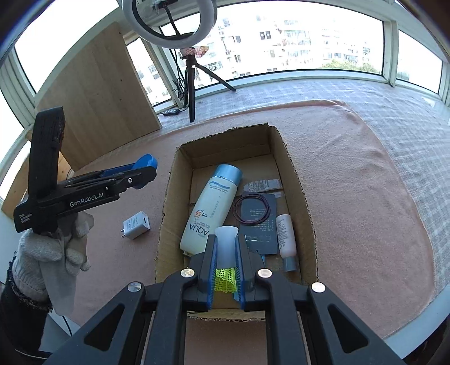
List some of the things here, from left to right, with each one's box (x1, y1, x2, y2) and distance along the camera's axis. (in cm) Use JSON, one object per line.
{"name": "white power adapter", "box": [121, 211, 150, 239], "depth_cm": 27.5}
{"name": "cardboard box", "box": [156, 124, 317, 320], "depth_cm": 29.8}
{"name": "sunscreen bottle", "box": [180, 164, 242, 256], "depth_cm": 23.1}
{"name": "black tripod", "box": [182, 55, 236, 122], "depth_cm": 37.0}
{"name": "yellow mesh", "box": [215, 268, 237, 293], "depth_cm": 17.6}
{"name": "small white tube", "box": [215, 226, 238, 269], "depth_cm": 11.7}
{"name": "dark red cord", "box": [232, 193, 271, 225], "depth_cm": 25.4}
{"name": "small white tube", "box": [276, 214, 297, 272], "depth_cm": 18.7}

